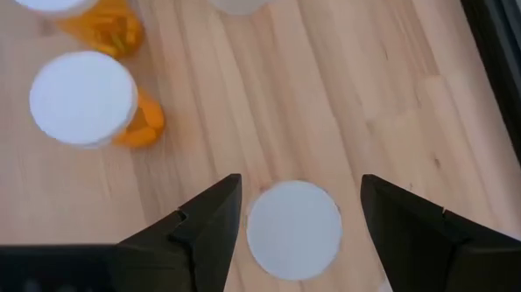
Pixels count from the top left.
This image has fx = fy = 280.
is the white cap @ (x=84, y=92) more right than the gripper fingers
a: Yes
b: No
=> b: No
the bottle @ (x=82, y=2) less than 280 mm from the end effector fingertips
a: No
b: Yes
=> b: Yes
How far to go forward till I'm level with the white cap @ (x=84, y=92)?
a: 16 mm
b: 34 mm
c: 7 mm
=> b: 34 mm
I'm the arm. In my wrist camera, how far is the white cap @ (x=84, y=92) above or below where I'm pointing?
a: down 29 mm
b: up 29 mm
=> b: up 29 mm
